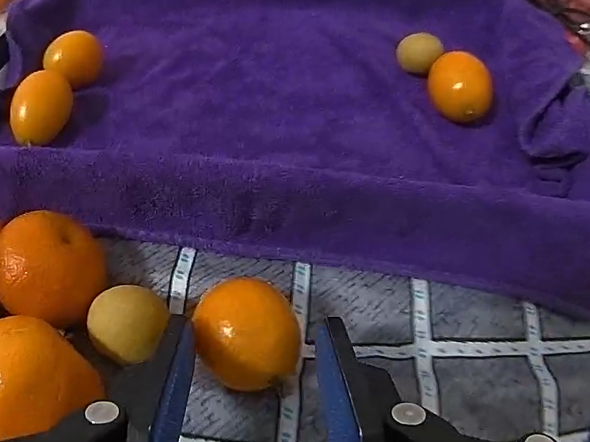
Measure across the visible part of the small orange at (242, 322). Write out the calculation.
Physical span ≈ 3.4 cm
Opposite edges: (228, 278), (265, 390)
Span in pixels = √((265 − 228)² + (390 − 278)²) = 118 px
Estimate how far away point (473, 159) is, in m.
0.18
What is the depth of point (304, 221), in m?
0.15
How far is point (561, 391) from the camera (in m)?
0.11
